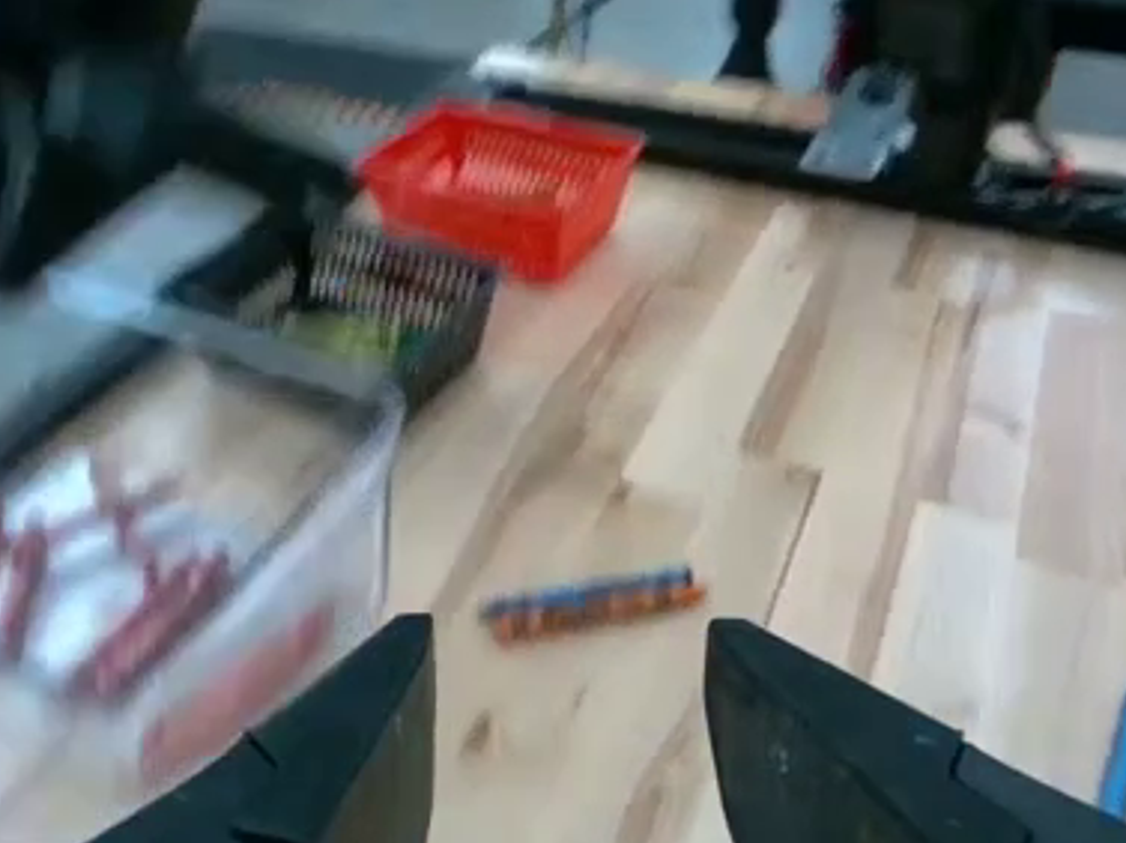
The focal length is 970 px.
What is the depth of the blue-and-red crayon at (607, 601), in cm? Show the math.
Physical size ≈ 9.2 cm
Endpoints: (486, 624), (701, 584)
Size in the image = √((701 − 486)² + (624 − 584)²) = 219 px
Depth = focal length × physical size ÷ size in the image = 970 × 9.2 ÷ 219 = 40.7 cm
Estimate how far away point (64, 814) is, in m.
0.343
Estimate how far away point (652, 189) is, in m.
0.680
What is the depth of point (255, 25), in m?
3.454
